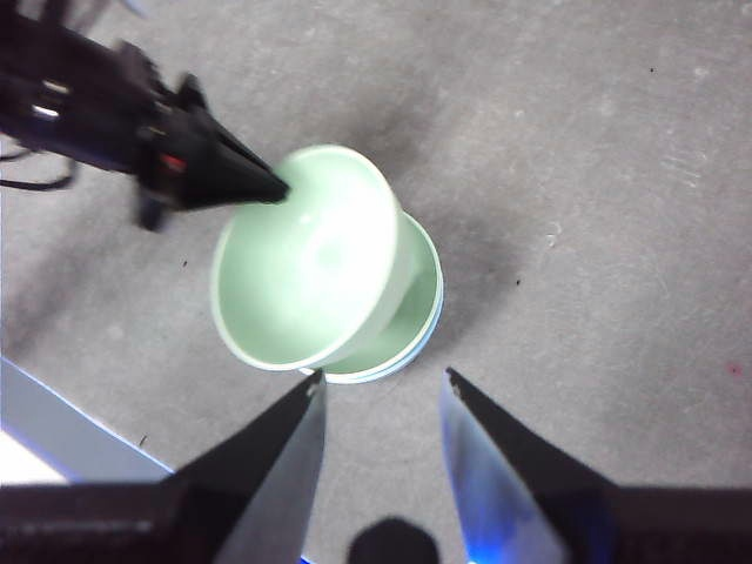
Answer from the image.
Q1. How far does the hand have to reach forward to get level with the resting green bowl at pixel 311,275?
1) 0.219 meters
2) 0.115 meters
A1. 1

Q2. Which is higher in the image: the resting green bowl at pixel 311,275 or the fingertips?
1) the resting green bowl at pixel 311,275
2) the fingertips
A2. 1

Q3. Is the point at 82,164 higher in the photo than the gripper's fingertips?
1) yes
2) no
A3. 1

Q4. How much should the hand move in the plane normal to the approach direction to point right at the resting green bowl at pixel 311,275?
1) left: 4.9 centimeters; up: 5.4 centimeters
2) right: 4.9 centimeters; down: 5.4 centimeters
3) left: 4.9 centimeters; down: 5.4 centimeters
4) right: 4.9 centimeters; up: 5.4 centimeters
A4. 3

